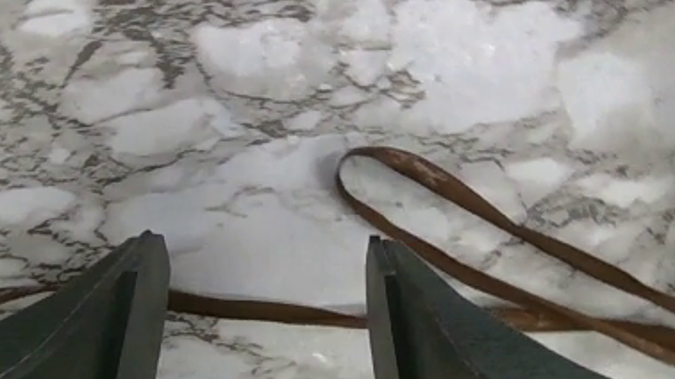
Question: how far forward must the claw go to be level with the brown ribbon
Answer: about 27 millimeters

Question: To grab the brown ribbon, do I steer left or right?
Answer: right

